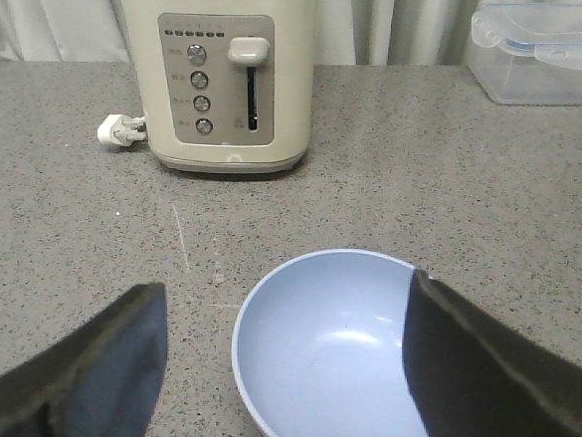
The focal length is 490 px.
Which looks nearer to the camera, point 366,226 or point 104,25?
point 366,226

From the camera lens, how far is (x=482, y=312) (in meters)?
0.093

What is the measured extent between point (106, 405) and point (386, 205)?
1.212ft

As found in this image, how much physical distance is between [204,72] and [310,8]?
0.304 feet

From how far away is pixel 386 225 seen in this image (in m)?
0.411

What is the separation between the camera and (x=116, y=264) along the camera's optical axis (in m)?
0.373

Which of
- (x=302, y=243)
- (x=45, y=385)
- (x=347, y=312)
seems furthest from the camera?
(x=302, y=243)

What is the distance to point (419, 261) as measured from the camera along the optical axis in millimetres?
382

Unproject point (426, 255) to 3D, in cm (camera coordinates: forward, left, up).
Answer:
(38.7, -10.6, -2.9)

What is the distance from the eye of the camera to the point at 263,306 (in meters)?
0.293

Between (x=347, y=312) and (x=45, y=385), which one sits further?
(x=347, y=312)

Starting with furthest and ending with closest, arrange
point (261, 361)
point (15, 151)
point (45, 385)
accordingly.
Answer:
point (15, 151), point (261, 361), point (45, 385)

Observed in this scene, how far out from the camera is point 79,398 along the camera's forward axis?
7.4 cm

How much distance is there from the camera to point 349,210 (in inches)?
16.69

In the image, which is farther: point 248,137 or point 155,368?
point 248,137

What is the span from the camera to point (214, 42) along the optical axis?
1.153 ft

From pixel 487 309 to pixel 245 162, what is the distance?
8.83 inches

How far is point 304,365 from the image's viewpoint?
11.96 inches

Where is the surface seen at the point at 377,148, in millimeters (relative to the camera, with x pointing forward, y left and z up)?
(496, -88, 71)

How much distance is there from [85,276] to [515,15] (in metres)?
0.535

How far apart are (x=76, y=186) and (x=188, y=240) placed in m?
0.129

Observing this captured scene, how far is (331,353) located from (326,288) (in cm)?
4.1

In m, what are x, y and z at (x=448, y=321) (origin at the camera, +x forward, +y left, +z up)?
(0.094, -0.030, -0.019)
